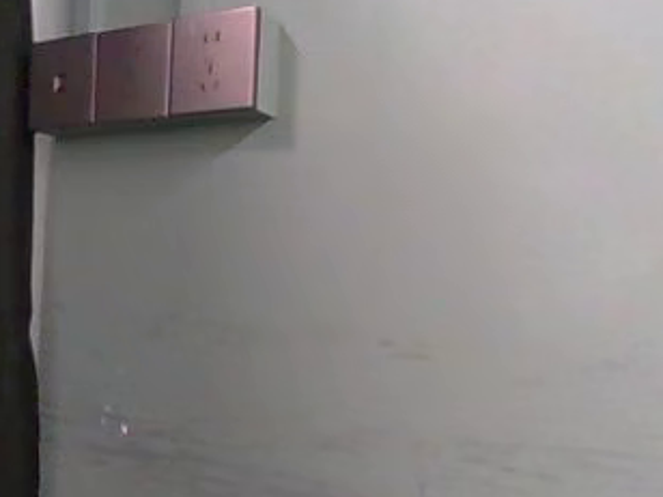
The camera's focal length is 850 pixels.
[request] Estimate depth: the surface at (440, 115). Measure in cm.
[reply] Around 68.8 centimetres.
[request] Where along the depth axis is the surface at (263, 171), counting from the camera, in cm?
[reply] That's 75.3 centimetres.
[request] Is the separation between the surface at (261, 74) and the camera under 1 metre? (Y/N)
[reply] Y.
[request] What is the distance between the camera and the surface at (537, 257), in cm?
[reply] Estimated at 64.9 centimetres.
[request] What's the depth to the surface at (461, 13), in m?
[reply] Roughly 0.685 metres.
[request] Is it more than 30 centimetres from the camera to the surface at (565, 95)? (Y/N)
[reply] Y.
